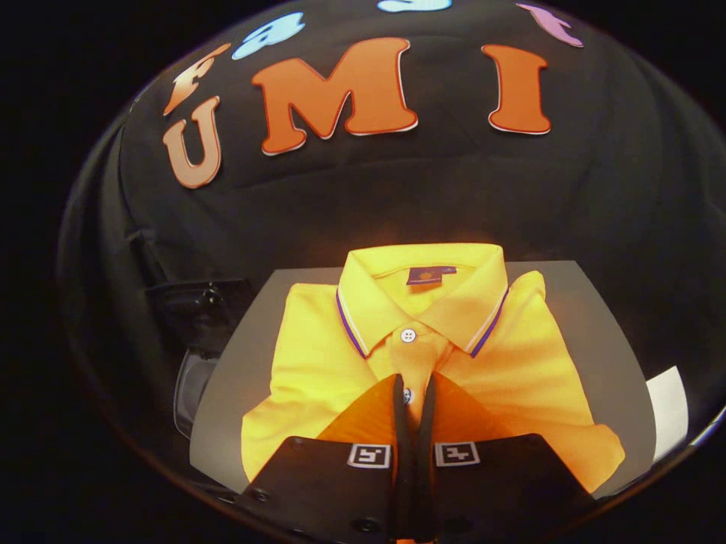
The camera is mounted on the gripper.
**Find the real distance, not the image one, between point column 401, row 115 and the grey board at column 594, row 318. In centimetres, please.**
54.7 cm

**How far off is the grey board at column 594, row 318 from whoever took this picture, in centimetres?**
15.5 cm

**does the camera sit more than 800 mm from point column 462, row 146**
no

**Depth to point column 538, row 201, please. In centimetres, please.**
48.7 cm

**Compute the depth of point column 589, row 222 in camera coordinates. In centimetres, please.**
46.7 cm

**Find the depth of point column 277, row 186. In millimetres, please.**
598 mm

